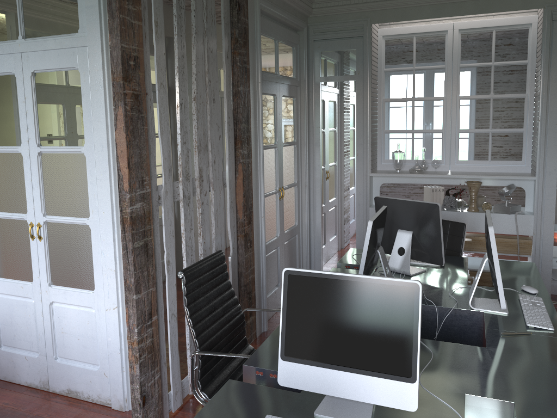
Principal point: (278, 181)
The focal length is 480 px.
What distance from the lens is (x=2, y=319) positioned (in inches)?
129

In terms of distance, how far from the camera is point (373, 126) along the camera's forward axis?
4879mm

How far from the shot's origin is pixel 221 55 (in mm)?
6428

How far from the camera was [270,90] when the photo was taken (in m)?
4.15

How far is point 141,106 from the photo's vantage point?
8.07 feet

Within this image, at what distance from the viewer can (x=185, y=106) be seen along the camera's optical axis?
2919mm

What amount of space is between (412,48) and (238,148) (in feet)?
7.85

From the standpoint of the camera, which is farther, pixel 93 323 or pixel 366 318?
pixel 93 323

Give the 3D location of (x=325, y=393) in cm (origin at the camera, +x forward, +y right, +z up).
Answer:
(165, 16, -72)

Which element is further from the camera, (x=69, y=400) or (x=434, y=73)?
(x=434, y=73)

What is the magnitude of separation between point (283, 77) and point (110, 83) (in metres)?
2.01

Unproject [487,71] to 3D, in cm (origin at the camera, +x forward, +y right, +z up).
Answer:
(466, 202, 107)

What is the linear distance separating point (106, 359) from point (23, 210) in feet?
3.54

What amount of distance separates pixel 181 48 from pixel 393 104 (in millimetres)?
2792

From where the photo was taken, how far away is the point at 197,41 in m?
3.03

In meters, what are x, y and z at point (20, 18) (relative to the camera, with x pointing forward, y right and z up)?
(2.88, -1.54, 0.98)

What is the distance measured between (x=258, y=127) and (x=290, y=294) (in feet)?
7.41

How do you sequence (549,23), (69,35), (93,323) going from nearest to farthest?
(69,35)
(93,323)
(549,23)

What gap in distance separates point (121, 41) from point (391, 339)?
5.88 feet

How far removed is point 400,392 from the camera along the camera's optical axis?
156 cm

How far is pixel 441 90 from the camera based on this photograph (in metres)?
4.84

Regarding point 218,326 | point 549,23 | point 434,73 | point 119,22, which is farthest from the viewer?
point 434,73

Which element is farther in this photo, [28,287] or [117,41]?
[28,287]
